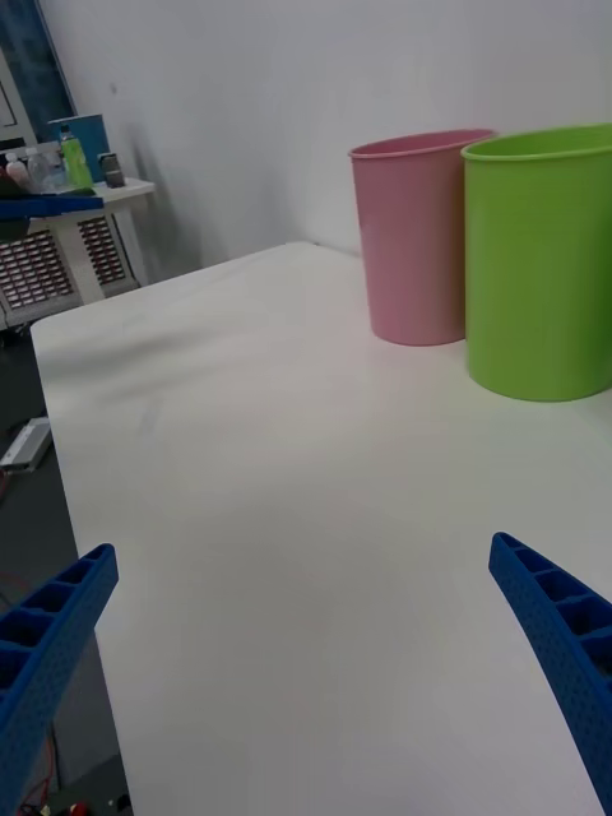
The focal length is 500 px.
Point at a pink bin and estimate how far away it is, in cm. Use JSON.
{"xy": [411, 205], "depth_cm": 53.2}
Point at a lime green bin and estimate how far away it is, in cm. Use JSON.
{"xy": [538, 231], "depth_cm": 40.2}
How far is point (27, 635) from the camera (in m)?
0.117
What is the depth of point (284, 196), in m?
1.152
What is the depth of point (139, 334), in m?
0.802
